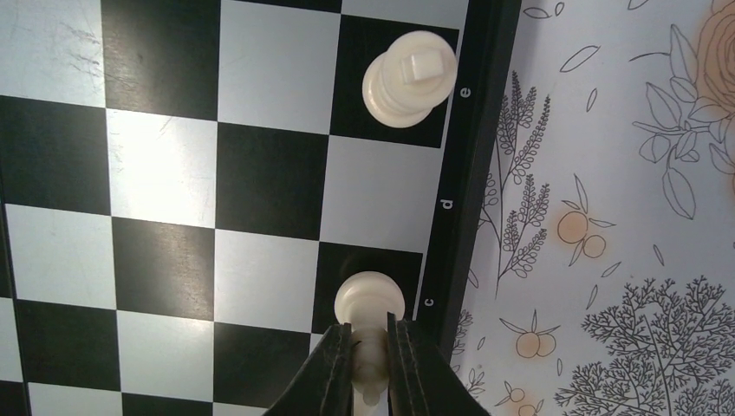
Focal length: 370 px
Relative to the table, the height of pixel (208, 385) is 0.7 inches.
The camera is 4.9 inches above the table.
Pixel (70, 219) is 0.7 inches above the table.
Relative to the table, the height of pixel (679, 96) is 0.0 inches.
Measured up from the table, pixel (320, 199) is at 0.7 inches.
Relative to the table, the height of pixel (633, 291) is 0.0 inches.
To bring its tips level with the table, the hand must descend 1.6 inches.
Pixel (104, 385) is 0.7 inches above the table.
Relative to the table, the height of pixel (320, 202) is 0.7 inches.
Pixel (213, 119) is 0.7 inches above the table.
